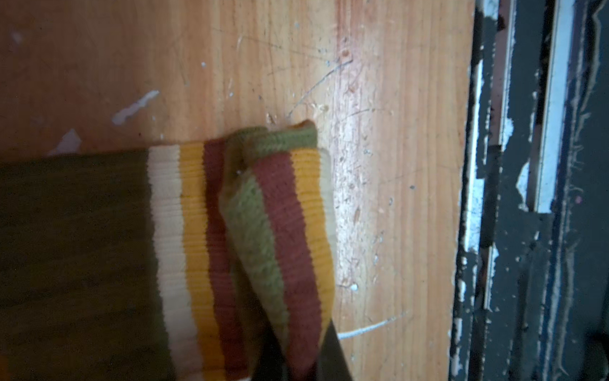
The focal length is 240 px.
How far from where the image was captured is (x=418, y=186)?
119 mm

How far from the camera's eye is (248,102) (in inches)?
3.73

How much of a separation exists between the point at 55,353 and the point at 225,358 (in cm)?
6.1

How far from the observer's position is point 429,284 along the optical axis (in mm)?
129

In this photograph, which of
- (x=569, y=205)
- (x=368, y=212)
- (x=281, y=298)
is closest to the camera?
(x=281, y=298)

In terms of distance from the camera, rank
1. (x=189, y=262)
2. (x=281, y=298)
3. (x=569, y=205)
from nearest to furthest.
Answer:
(x=281, y=298) < (x=189, y=262) < (x=569, y=205)

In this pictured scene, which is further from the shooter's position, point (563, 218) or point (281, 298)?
point (563, 218)

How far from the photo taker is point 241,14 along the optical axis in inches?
3.51

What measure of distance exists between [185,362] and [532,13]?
0.742 ft

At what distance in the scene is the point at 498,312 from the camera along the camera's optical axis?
0.485ft

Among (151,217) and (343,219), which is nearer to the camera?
(151,217)

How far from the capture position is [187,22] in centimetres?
8.5

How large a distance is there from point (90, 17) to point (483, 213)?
19.4 centimetres

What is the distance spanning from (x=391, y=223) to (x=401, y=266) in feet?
0.072

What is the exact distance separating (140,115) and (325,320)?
0.305ft

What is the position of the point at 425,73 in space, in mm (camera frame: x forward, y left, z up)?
(110, -56, 51)

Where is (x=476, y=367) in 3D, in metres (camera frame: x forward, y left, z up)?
(0.150, -0.100, -0.096)

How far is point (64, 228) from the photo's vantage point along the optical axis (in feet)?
0.276

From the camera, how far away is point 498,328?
0.149m

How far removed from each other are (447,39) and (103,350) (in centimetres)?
18.9

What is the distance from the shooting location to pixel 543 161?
0.454 feet

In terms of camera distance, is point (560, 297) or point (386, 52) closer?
point (386, 52)

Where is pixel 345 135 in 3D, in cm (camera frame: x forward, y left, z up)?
(10.6, -1.8, 2.3)
